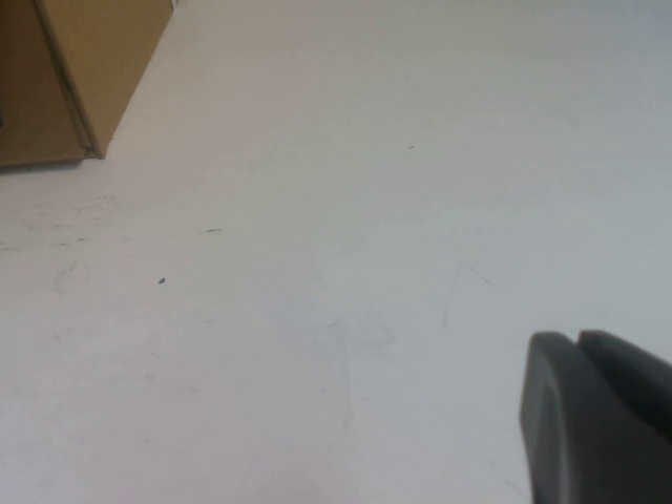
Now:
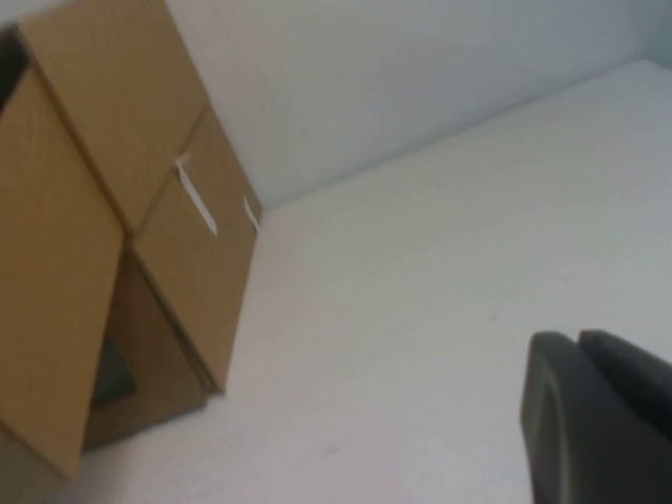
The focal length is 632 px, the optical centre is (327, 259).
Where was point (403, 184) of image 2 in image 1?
out of view
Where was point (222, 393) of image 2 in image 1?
[101, 158]
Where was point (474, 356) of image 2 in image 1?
[380, 183]
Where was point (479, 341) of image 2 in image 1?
[389, 170]
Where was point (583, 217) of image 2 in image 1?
[523, 80]
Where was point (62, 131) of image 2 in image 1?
out of view
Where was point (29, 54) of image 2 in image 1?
out of view
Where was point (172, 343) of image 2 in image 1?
[53, 83]
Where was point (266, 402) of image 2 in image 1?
[149, 177]
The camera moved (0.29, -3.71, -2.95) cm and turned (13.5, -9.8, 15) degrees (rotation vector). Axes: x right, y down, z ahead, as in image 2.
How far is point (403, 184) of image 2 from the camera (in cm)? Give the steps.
Same point in image 1: out of view, so can't triangulate
Estimated depth ≈ 74.1 cm
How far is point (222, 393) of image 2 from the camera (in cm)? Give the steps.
Same point in image 1: (101, 158)
Lens distortion: small
With the camera's turn undone = (101, 158) rotated by (-13.5, 9.8, -15) degrees = (218, 353)
Shift in y = 353 − 393 = -40 px
Pixels from centre = 353 − 259 = 94 px
Depth = (focal length × move down − pixels from centre × move ahead) / shift = (632 × (-3.71) − 94 × (-2.95)) / (-40) = (-2344.72 − (-277.3)) / (-40) = -2067.42 / (-40) = 51.7 cm
